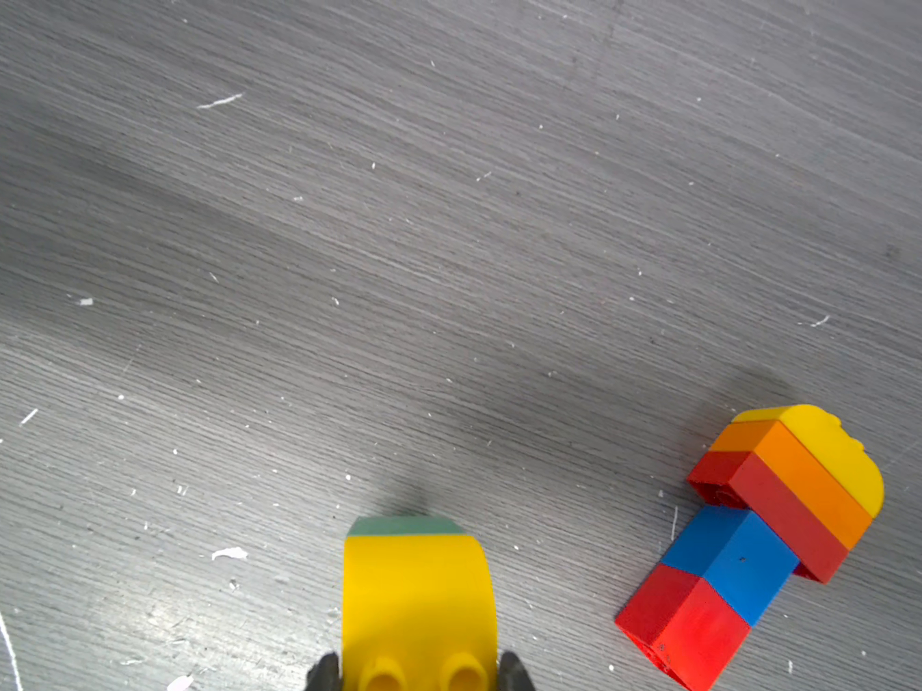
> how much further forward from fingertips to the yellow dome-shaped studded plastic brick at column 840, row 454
Around 4.6 in
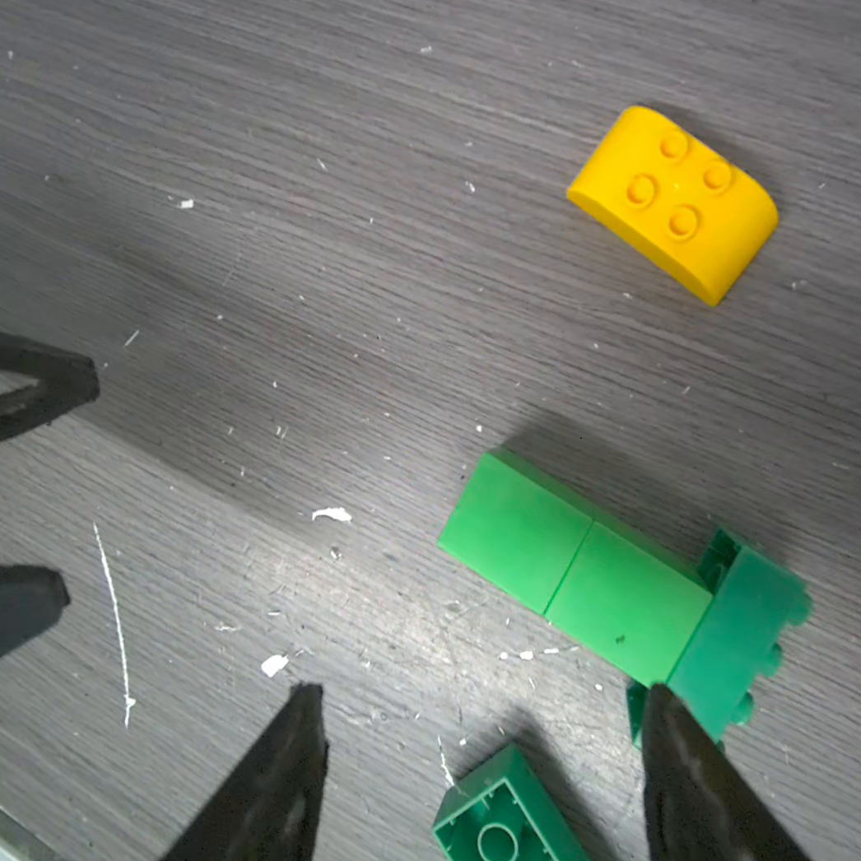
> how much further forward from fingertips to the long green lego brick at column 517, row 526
Around 2.7 in
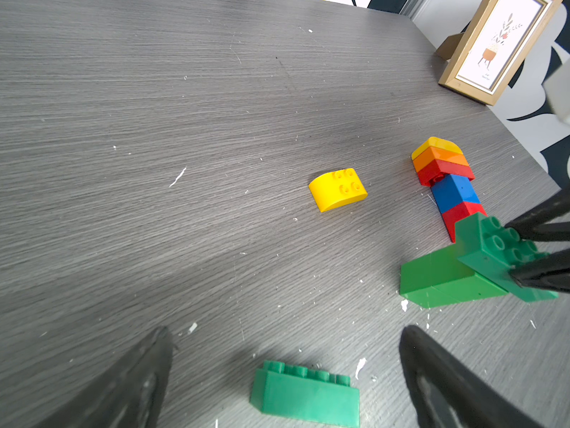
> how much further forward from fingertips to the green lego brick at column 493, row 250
Around 2.5 in
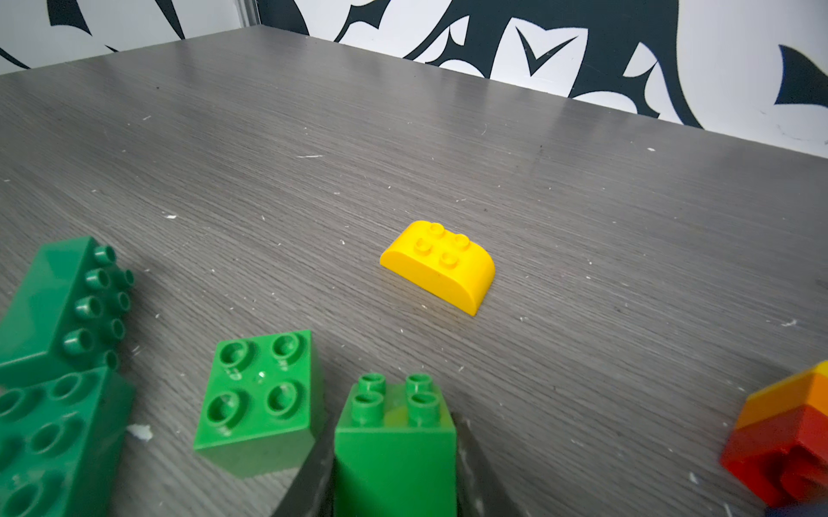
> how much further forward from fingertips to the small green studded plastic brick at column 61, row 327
Around 0.9 in
